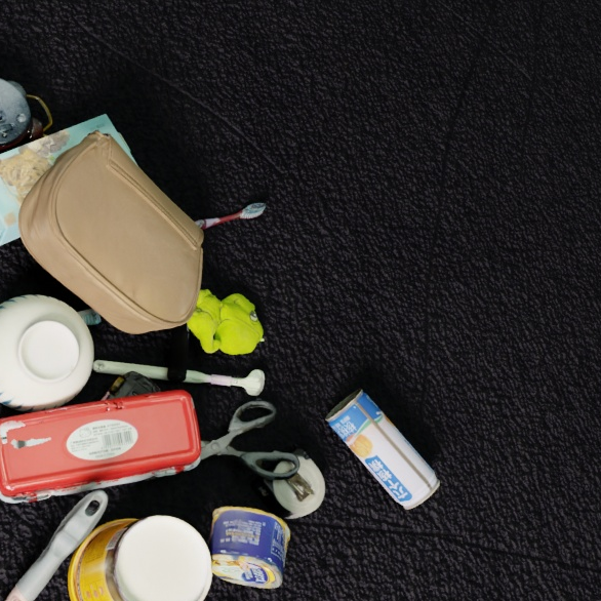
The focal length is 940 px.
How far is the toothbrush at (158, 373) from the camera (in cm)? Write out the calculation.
Edge pixels: (93, 369), (265, 380)
True size across the view ~ 18.3 cm
Size in pixels = sqrt((265 - 93)**2 + (380 - 369)**2) = 172 px
Depth = focal length * true size / size in pixels = 940 * 18.3 / 172 = 100.0 cm
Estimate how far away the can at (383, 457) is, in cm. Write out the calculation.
Edge pixels: (340, 402), (426, 499)
True size across the view ~ 14.2 cm
Size in pixels = sqrt((426 - 340)**2 + (499 - 402)**2) = 130 px
Depth = focal length * true size / size in pixels = 940 * 14.2 / 130 = 102.7 cm
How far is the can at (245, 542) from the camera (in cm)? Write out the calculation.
Edge pixels: (249, 508), (249, 587)
True size across the view ~ 7.6 cm
Size in pixels = 587 - 508 = 79 px
Depth = focal length * true size / size in pixels = 940 * 7.6 / 79 = 90.4 cm
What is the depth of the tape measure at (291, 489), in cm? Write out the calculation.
Edge pixels: (278, 462), (313, 512)
True size across the view ~ 6.5 cm
Size in pixels = sqrt((313 - 278)**2 + (512 - 462)**2) = 61 px
Depth = focal length * true size / size in pixels = 940 * 6.5 / 61 = 100.2 cm
